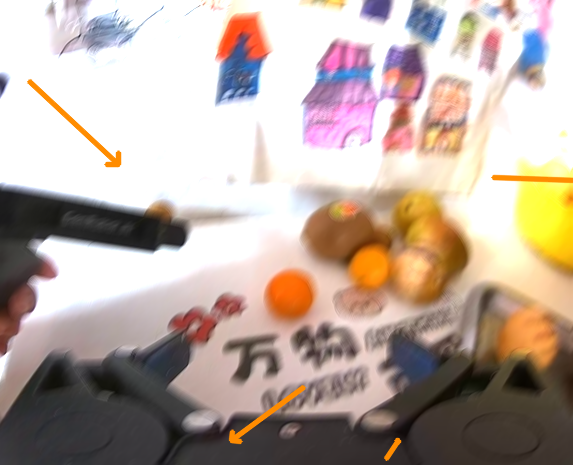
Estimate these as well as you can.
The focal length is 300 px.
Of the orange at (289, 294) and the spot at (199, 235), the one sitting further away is the spot at (199, 235).
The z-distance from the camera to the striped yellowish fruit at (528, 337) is 15.3 cm.
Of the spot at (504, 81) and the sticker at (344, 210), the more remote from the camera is the spot at (504, 81).
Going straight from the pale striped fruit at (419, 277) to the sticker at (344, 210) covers 8.1 cm.
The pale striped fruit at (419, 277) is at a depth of 20.8 cm.
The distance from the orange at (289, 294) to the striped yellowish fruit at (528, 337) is 17.4 cm.
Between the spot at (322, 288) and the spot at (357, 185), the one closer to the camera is the spot at (322, 288).
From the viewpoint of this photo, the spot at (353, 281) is 24.8 cm away.
